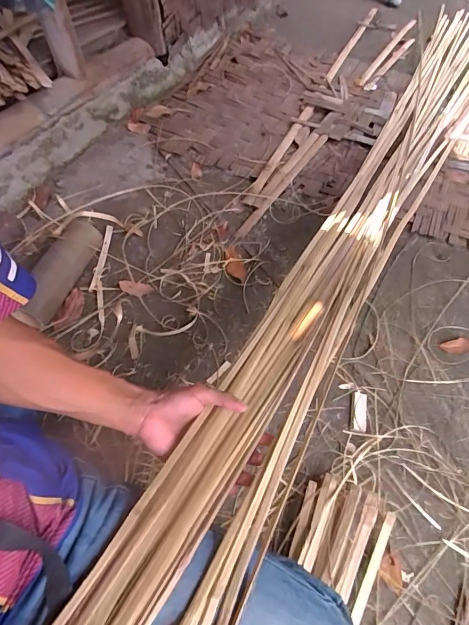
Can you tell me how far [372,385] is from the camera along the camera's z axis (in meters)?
0.816

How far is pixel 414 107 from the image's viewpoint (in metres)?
1.250

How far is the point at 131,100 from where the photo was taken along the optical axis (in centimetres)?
122.8

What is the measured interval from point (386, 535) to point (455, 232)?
0.722 meters

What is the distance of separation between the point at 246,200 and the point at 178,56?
0.612m

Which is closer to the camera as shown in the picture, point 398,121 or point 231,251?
point 231,251

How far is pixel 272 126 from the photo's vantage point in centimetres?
123.4

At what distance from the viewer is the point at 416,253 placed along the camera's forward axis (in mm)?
1003

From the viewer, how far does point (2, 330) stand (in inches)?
15.06

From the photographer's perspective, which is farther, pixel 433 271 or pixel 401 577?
pixel 433 271

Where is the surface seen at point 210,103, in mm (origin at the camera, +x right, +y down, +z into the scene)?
(-72, -635, 1280)

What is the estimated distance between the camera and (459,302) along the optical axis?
3.055ft

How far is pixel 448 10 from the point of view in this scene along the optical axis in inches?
64.00

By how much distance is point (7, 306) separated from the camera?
355 millimetres

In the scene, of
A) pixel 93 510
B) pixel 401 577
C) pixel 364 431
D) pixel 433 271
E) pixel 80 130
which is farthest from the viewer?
pixel 80 130

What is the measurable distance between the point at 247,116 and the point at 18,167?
65.3 cm

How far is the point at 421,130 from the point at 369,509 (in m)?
1.036

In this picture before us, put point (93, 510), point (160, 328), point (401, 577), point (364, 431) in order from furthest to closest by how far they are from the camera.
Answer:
point (160, 328) → point (364, 431) → point (401, 577) → point (93, 510)

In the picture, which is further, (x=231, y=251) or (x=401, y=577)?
(x=231, y=251)

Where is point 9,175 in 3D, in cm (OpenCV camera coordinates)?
(-52.6, -32.1, 98.7)

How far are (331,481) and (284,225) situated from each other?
0.605m

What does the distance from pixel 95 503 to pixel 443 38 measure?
1.872 meters

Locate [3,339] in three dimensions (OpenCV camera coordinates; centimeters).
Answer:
(-20.9, 2.4, 38.1)
